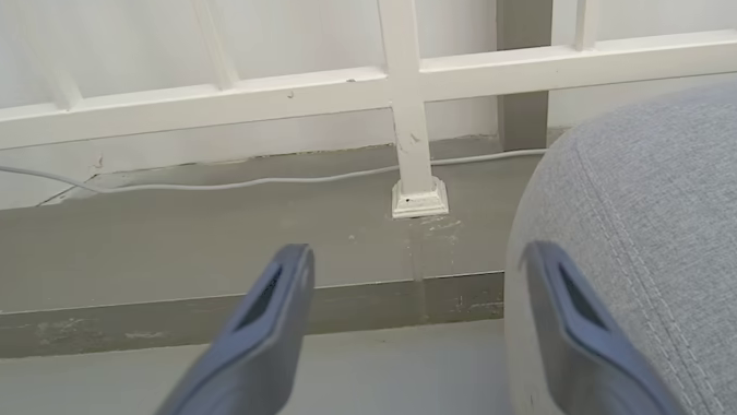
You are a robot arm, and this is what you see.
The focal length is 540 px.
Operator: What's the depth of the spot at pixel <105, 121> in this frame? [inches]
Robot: Looks like 24.9 in.
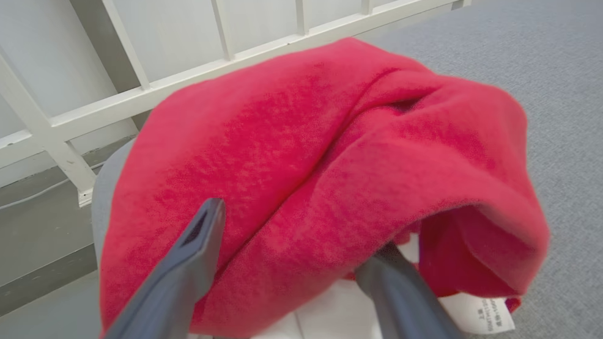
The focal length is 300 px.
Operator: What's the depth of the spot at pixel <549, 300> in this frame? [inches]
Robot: Looks like 6.0 in.
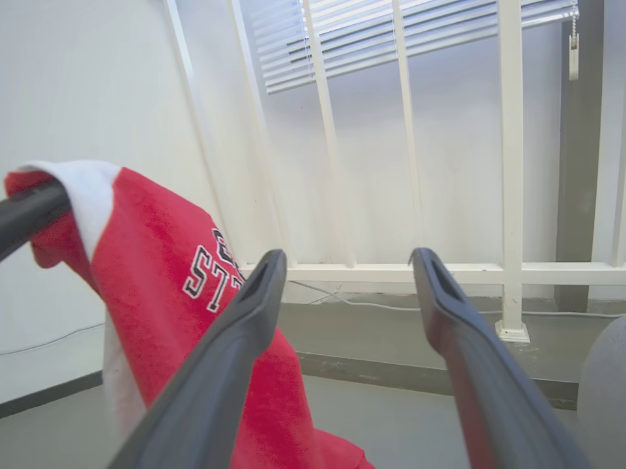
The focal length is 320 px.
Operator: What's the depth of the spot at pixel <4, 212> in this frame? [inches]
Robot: Looks like 5.0 in.
